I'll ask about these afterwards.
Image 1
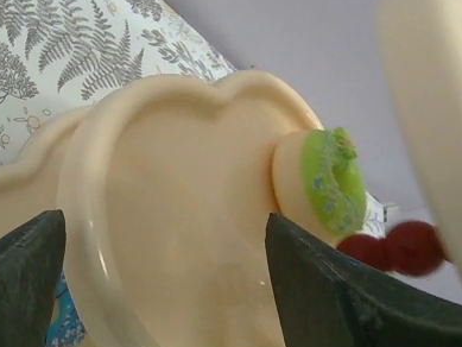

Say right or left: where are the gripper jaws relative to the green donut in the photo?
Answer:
left
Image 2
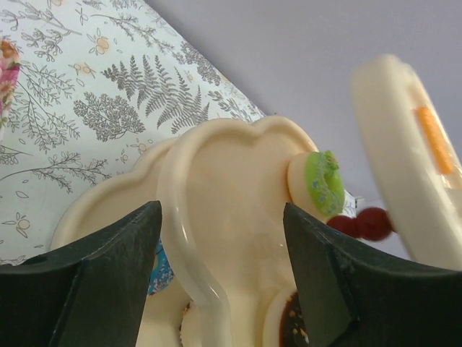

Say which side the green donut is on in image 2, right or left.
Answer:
right
